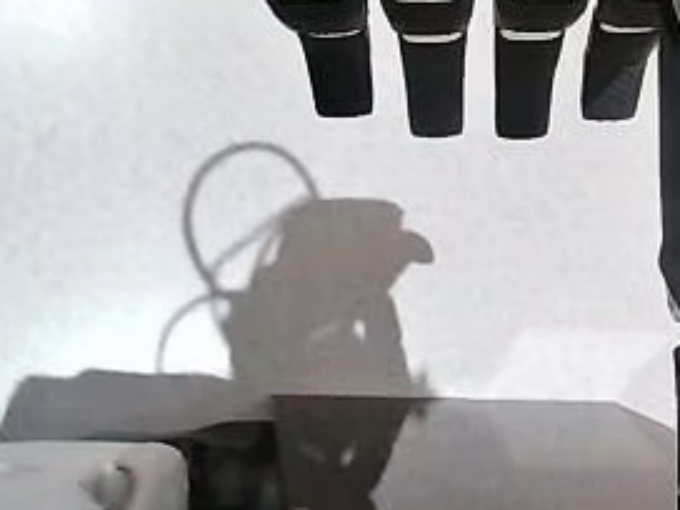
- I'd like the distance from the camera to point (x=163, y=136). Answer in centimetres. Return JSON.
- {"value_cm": 59.0}
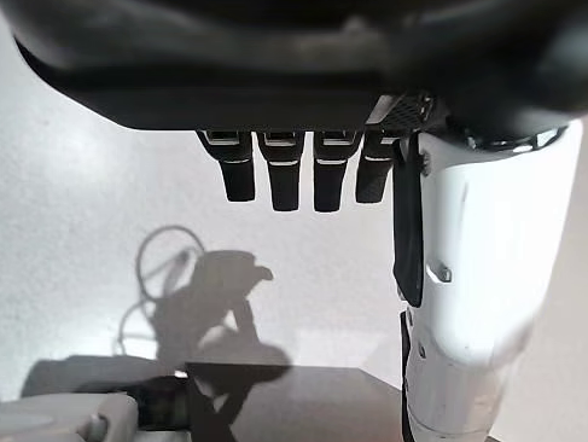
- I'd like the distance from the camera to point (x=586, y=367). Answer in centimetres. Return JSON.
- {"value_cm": 68.6}
